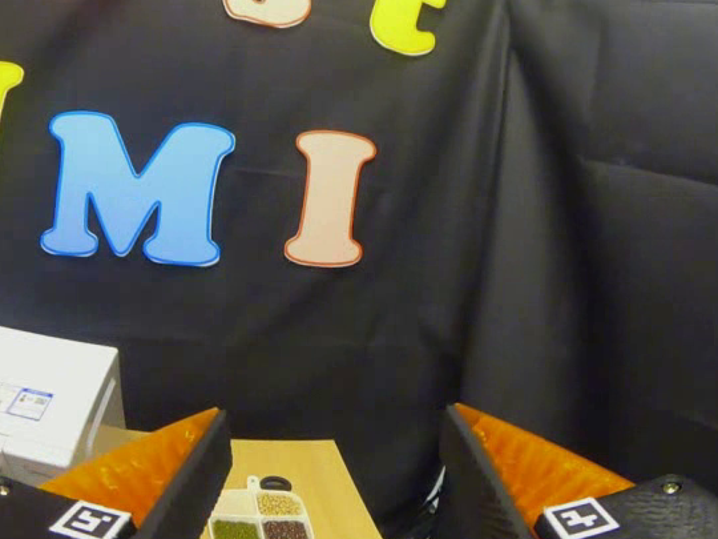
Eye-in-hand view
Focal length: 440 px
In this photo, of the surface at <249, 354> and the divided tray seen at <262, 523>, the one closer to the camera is the divided tray seen at <262, 523>.
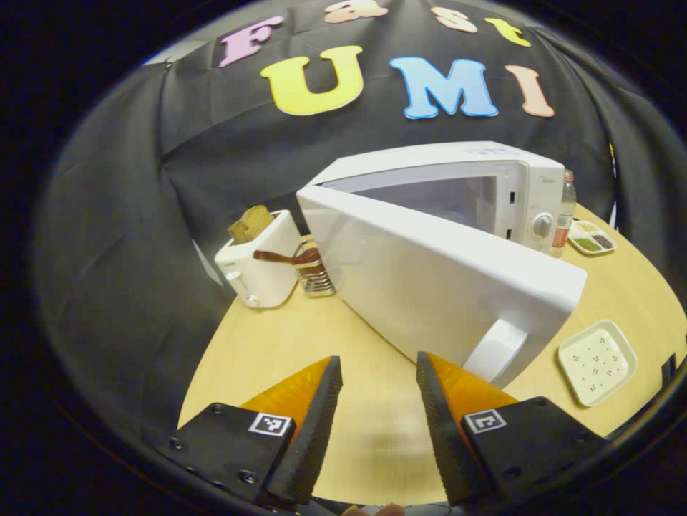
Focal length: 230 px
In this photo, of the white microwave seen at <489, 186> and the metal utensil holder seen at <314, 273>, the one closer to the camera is the white microwave.
